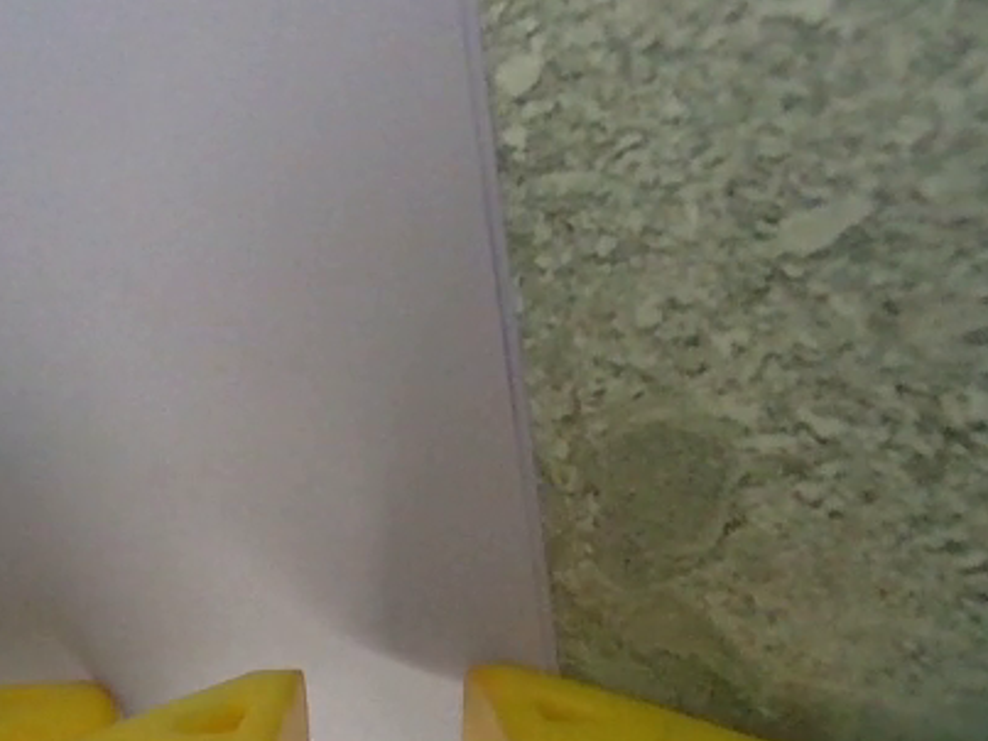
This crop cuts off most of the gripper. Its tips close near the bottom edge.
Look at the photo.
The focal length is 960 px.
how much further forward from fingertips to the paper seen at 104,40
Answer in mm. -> About 22 mm along the axis.
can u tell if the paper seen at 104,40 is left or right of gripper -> Should be left.
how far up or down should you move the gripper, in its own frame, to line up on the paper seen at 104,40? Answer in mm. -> You'd move 60 mm up.
